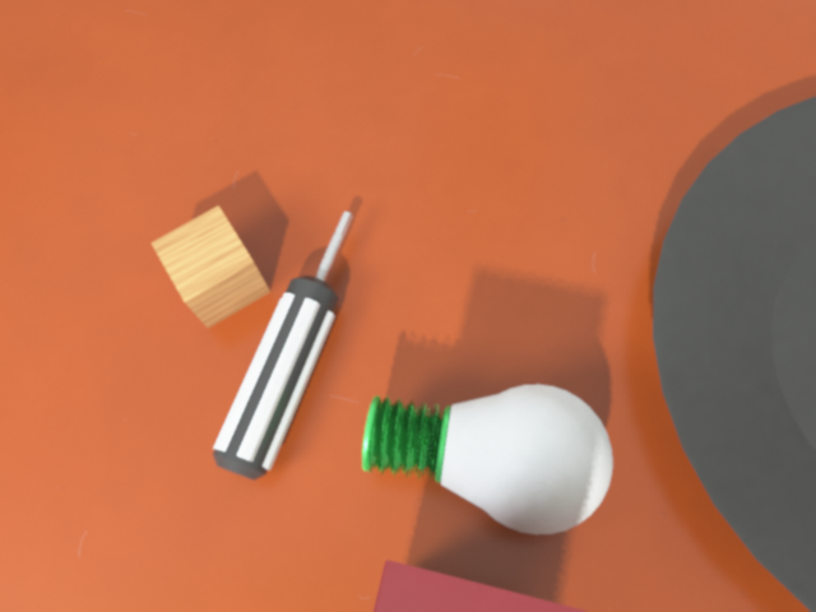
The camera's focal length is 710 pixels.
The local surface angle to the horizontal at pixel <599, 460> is 47 deg.
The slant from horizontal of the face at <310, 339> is 53 deg.
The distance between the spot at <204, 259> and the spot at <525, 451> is 5.2 inches.
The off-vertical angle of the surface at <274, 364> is 82 deg.
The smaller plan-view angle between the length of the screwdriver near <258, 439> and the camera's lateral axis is 70 deg.
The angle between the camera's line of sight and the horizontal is 68 deg.
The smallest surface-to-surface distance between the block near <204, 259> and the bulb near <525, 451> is 2.6 inches.
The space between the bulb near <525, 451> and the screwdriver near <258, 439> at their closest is 1.1 inches.
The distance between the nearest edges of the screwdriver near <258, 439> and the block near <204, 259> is 0.4 inches.
